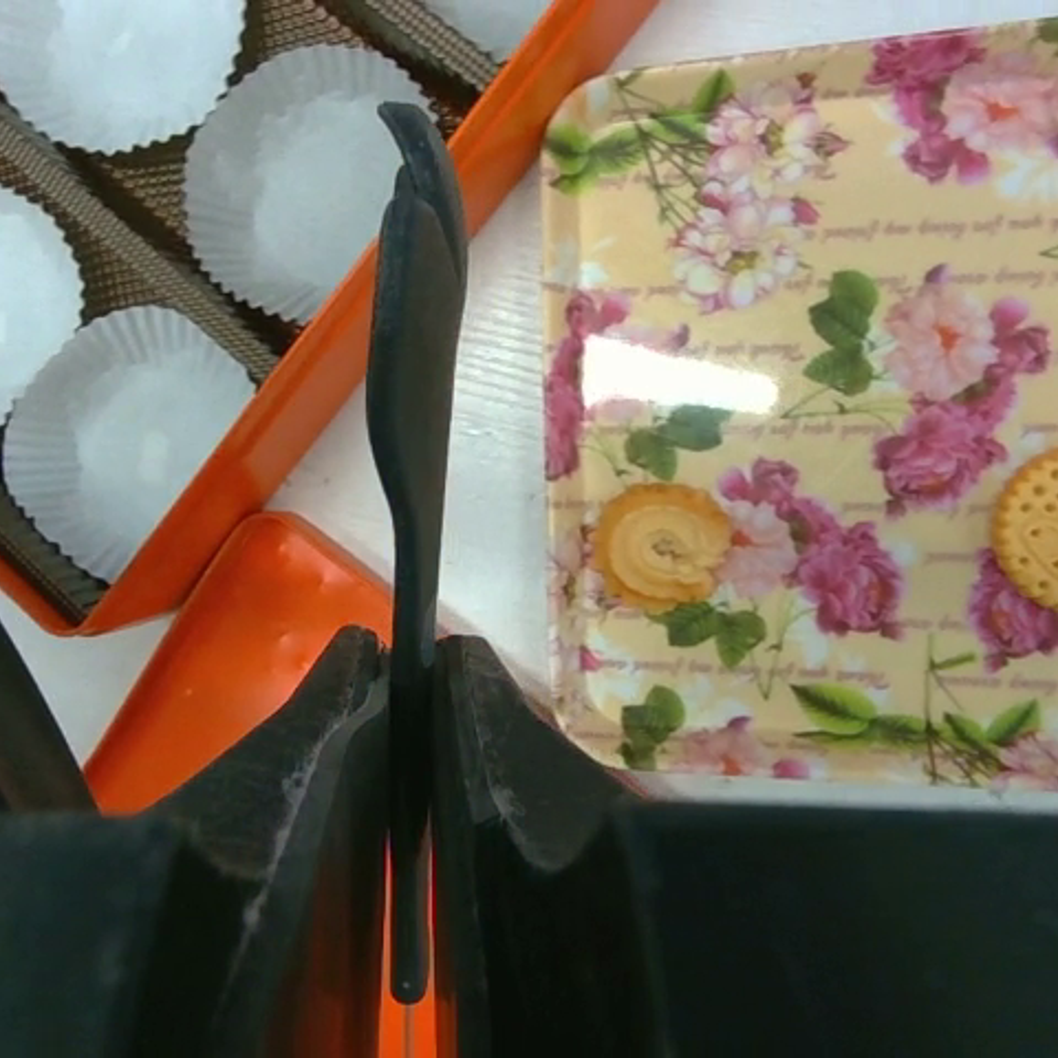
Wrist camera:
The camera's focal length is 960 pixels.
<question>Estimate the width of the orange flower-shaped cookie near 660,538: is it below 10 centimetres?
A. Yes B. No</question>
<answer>A. Yes</answer>
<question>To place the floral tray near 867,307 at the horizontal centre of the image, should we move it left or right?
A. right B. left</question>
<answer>B. left</answer>
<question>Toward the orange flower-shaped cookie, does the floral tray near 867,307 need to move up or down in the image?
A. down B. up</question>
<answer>A. down</answer>
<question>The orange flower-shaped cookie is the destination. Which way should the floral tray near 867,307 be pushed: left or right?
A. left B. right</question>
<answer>A. left</answer>
